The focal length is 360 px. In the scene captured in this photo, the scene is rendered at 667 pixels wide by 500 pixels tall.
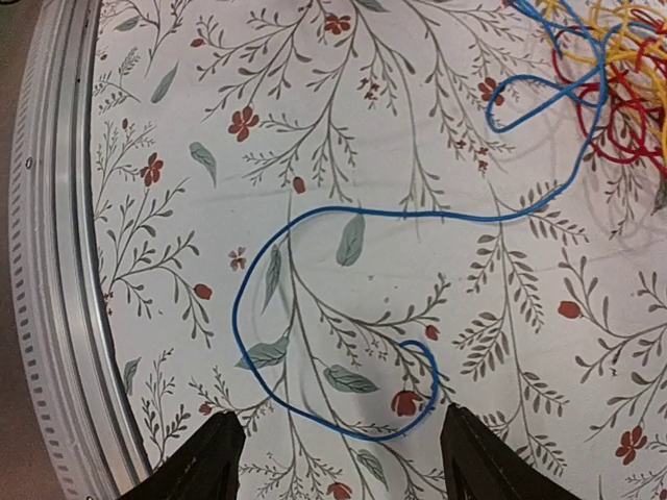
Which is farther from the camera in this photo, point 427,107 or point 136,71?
point 136,71

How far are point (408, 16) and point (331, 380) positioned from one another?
0.18m

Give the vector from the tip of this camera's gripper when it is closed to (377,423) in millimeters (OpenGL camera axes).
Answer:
(17, -24, -47)

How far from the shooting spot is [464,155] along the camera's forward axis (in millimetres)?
142

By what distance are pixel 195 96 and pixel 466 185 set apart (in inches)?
6.07

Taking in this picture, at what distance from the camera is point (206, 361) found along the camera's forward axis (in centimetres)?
16.3

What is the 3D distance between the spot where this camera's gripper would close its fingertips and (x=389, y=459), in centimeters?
6.4

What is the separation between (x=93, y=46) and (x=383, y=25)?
0.830 feet

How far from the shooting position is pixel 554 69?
0.438 feet

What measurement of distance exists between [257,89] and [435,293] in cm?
13.4

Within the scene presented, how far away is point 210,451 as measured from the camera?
7.6cm

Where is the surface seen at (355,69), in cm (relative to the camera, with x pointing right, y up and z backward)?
(1.0, 8.7, -15.8)

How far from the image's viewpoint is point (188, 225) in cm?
17.3

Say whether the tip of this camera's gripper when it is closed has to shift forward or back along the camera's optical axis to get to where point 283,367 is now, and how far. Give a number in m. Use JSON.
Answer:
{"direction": "forward", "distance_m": 0.059}

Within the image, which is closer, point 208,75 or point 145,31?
point 208,75

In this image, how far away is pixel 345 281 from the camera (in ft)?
0.49

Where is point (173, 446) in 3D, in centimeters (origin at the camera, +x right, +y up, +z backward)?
(-9.1, -11.1, -16.4)

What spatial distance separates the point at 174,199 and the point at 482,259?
0.15 metres

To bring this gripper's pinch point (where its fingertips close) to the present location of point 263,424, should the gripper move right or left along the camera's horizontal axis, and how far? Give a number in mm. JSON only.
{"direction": "left", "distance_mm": 35}

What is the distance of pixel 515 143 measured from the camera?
137mm

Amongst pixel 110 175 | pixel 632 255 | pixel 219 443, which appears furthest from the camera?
pixel 110 175

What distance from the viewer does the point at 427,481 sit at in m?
0.13

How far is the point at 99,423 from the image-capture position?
17.9 cm

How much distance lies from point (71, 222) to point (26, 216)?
76mm

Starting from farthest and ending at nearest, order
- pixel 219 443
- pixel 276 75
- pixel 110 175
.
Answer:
1. pixel 110 175
2. pixel 276 75
3. pixel 219 443

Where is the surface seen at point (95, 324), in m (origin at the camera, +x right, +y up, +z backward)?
(-0.151, -0.048, -0.185)

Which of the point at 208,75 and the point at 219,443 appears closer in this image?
the point at 219,443
